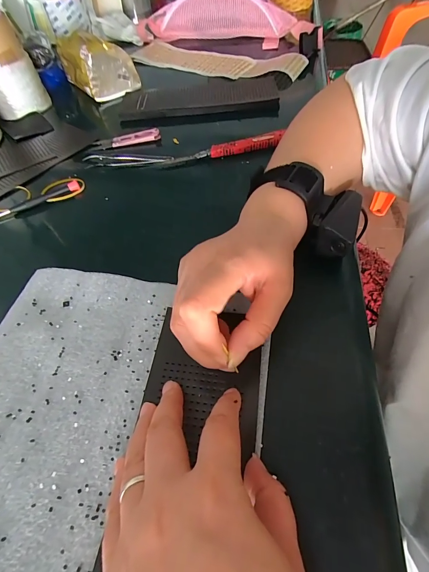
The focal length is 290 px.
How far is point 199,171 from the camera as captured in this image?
380 millimetres

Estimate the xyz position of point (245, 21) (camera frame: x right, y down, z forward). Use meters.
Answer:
(0.064, -0.547, 0.606)

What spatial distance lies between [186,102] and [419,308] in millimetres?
421

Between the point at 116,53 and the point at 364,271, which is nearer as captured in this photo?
the point at 116,53

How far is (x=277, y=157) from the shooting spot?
28.3 cm

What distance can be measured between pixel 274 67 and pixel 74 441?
24.14 inches

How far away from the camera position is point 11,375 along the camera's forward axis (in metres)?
0.225

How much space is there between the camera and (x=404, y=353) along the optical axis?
0.227 meters

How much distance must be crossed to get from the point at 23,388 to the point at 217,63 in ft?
2.012

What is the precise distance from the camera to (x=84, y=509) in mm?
175

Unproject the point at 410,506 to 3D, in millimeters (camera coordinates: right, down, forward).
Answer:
(138, 155, 206)

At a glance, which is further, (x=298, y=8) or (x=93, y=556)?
(x=298, y=8)

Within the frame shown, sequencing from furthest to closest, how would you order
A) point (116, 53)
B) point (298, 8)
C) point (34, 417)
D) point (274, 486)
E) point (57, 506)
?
point (298, 8) > point (116, 53) > point (34, 417) > point (57, 506) > point (274, 486)

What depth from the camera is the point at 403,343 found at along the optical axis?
0.765ft

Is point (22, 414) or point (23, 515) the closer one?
point (23, 515)

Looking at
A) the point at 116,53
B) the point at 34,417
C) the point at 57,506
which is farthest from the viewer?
the point at 116,53

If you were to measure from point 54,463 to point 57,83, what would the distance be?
667 millimetres

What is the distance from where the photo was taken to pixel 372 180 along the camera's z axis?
307 millimetres

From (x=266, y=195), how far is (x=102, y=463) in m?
0.232

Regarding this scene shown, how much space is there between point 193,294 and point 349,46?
171.5cm

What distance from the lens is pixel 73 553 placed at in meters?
0.163

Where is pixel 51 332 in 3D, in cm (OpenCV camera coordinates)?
(-13.8, 3.9, 24.8)

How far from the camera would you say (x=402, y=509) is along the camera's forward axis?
20.9 centimetres
